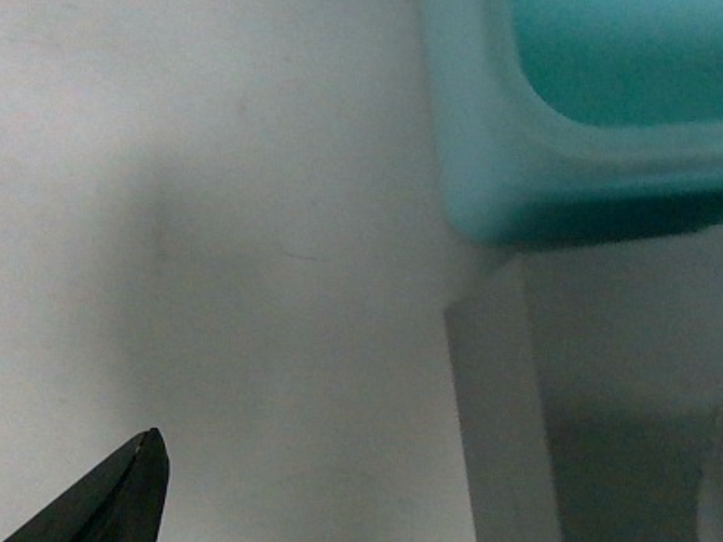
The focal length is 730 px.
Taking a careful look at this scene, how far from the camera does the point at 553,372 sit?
0.334 ft

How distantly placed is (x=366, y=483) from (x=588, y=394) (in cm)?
9.0

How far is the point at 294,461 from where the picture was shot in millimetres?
178

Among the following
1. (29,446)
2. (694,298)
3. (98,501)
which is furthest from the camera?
(29,446)

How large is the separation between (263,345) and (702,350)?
0.109m

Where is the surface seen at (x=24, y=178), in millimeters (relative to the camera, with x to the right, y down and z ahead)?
(-86, -23, 186)

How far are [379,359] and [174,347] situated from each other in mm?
51

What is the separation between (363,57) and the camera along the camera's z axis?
0.196 metres

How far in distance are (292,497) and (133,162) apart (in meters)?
0.094

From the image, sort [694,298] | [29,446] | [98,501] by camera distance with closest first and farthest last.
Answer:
[98,501]
[694,298]
[29,446]

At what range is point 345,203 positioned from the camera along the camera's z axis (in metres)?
0.189

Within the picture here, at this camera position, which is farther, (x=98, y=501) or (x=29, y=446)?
(x=29, y=446)

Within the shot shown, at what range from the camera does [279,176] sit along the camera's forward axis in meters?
0.189

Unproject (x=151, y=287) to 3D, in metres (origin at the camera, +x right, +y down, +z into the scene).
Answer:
(-0.053, 0.004, 0.183)

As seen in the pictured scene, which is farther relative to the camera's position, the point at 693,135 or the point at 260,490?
the point at 260,490

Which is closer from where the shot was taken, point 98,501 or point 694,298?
point 98,501

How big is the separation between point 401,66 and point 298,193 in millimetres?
45

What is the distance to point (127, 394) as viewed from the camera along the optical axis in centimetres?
17.9

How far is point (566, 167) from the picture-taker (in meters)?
0.098

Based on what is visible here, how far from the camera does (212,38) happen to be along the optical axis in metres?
0.194

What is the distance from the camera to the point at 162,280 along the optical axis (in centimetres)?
18.4

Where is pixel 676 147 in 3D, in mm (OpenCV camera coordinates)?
(40, -16, 91)

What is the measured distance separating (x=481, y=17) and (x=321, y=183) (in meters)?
0.103
